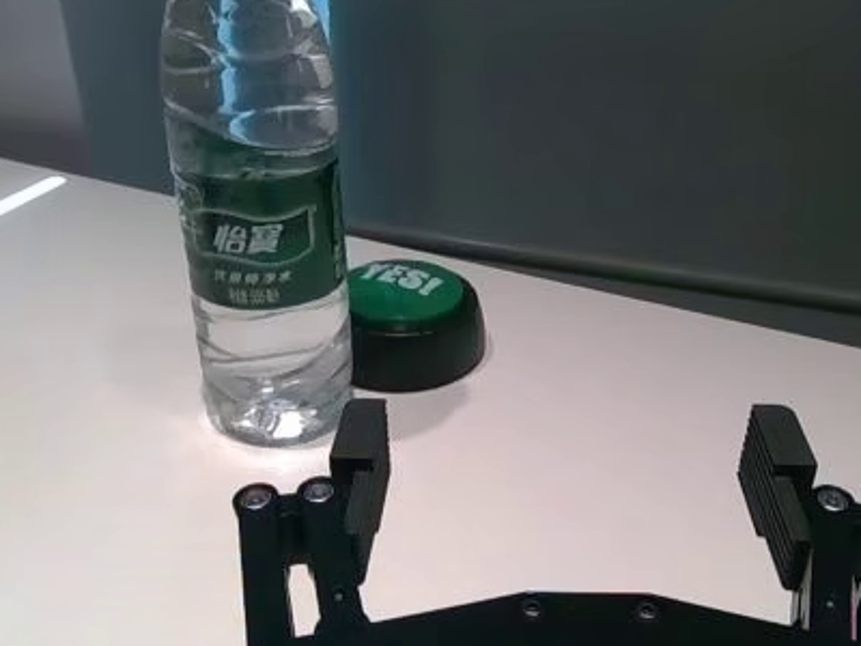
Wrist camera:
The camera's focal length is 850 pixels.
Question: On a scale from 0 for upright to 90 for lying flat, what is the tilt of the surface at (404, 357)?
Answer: 11°

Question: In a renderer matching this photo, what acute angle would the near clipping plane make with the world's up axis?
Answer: 30°

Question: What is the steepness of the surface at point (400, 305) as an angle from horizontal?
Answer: 14°

